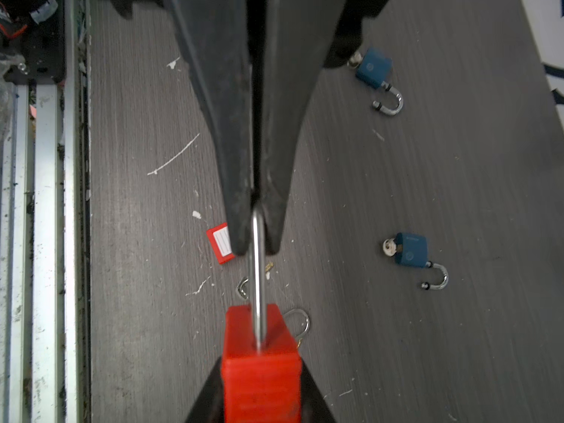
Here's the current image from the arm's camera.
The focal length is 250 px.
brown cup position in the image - No brown cup in view
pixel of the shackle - x=259, y=277
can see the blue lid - 0
